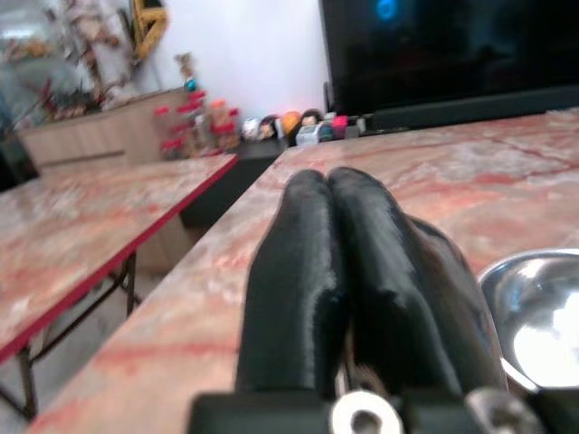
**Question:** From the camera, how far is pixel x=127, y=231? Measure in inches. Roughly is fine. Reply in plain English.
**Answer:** Close to 28in.

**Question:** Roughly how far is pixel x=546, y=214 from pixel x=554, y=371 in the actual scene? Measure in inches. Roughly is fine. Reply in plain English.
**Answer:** Best guess: 10in.

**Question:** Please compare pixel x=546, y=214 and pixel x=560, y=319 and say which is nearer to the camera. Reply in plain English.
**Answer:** Pixel x=560, y=319 is the nearer one.

